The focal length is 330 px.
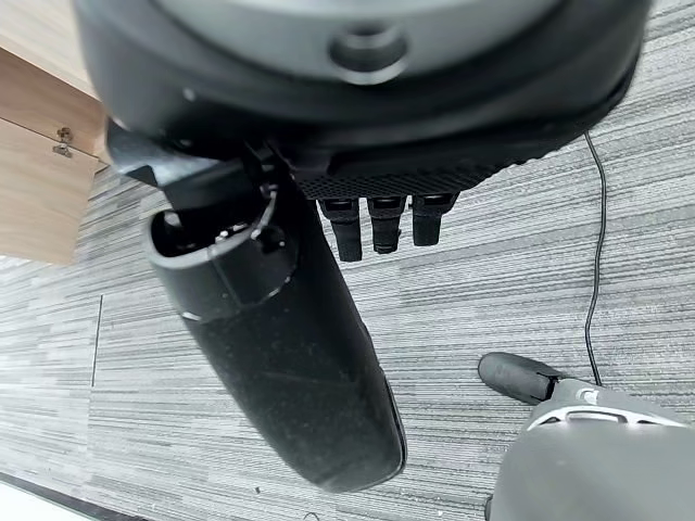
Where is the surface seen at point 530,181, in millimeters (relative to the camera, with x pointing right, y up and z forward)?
(336, 164, 600)

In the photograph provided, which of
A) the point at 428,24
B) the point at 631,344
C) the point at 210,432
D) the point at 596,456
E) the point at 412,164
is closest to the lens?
the point at 428,24

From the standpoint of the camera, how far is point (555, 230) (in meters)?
0.570

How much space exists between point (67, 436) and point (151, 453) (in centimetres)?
57.6

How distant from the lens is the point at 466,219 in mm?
645

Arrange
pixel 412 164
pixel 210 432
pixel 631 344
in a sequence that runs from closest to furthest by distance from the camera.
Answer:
pixel 412 164
pixel 631 344
pixel 210 432

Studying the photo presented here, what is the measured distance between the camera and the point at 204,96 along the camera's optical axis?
1.82 inches

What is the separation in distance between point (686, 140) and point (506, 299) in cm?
36.1

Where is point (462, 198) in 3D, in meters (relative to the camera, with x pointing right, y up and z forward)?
(0.231, 0.147, 0.656)

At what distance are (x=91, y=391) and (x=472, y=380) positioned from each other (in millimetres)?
1382

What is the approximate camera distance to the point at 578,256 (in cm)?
54.9

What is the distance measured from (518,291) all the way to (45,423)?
1.898 metres

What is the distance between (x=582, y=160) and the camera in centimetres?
56.7

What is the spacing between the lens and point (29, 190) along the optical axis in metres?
1.106

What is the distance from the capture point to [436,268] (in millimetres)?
659

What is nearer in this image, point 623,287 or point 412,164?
point 412,164

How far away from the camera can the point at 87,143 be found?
122.5cm

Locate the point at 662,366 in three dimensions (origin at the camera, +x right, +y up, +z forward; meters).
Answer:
(0.465, -0.140, 0.478)

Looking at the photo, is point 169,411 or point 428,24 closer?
point 428,24

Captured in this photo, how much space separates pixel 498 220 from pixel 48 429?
6.190ft

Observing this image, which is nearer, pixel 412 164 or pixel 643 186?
pixel 412 164

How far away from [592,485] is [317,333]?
7.61 inches

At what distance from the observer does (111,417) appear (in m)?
1.152
